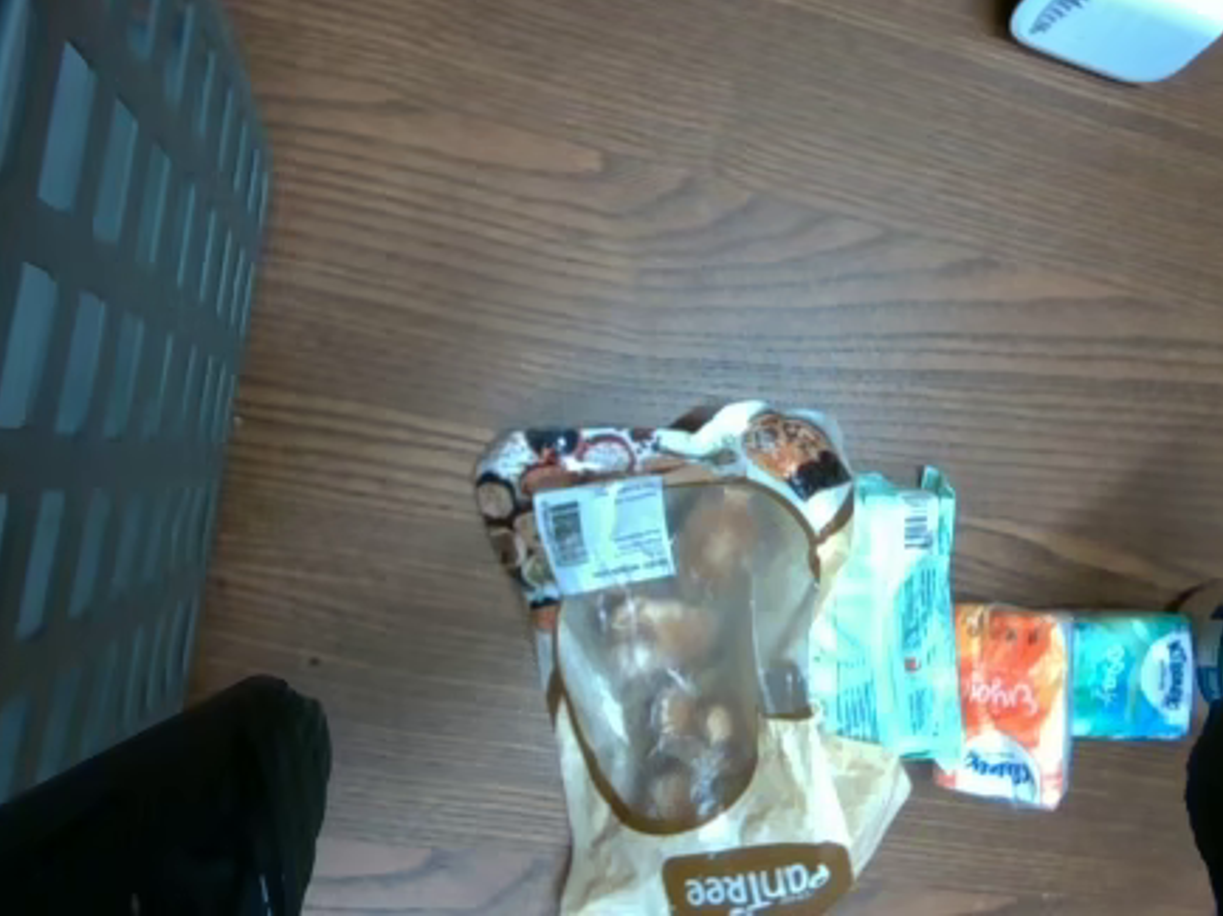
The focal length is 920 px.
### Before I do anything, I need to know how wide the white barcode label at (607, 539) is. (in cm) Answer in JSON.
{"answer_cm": 4.8}

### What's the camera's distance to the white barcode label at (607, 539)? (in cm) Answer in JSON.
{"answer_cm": 33.7}

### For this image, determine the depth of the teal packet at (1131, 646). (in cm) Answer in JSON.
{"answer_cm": 40.0}

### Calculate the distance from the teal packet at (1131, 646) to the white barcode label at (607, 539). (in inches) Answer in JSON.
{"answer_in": 9.3}

